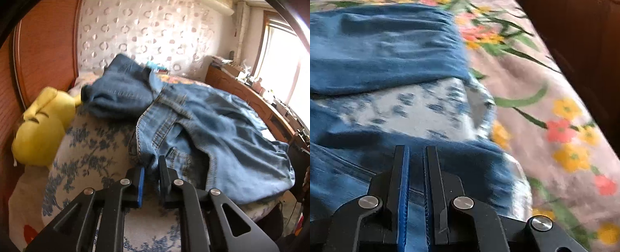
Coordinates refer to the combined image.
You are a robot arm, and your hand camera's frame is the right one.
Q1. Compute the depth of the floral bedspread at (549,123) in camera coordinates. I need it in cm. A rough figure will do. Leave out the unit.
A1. 57

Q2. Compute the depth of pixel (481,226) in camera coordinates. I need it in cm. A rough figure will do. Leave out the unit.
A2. 7

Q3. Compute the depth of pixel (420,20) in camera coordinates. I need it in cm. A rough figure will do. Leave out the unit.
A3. 35

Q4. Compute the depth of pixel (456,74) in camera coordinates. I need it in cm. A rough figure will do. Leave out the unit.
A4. 27

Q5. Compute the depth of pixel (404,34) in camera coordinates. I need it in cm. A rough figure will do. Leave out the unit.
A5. 32

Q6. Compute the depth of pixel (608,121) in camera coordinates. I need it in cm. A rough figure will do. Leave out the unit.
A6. 112

